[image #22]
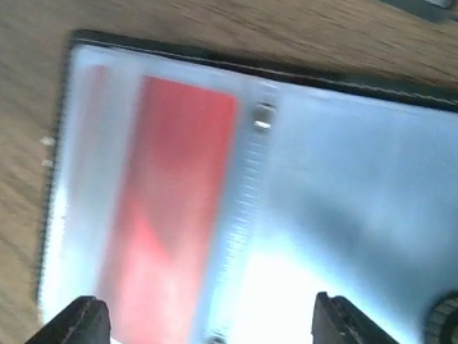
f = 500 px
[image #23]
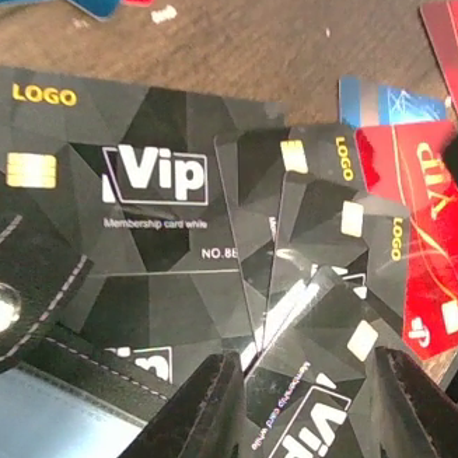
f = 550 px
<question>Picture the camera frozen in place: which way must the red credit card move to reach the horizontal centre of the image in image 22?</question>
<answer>right</answer>
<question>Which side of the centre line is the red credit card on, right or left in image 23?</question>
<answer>right</answer>
